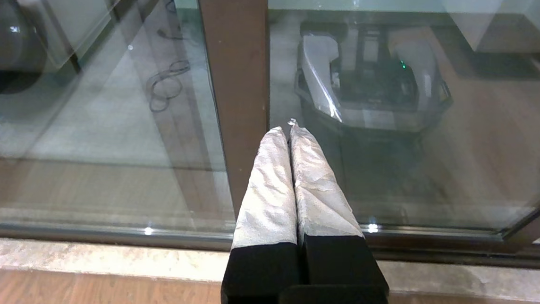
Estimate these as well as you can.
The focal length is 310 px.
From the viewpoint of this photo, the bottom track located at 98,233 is 818 mm away.
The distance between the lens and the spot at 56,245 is 833 mm.
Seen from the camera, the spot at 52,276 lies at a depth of 792 mm.
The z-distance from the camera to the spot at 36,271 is 796 mm.
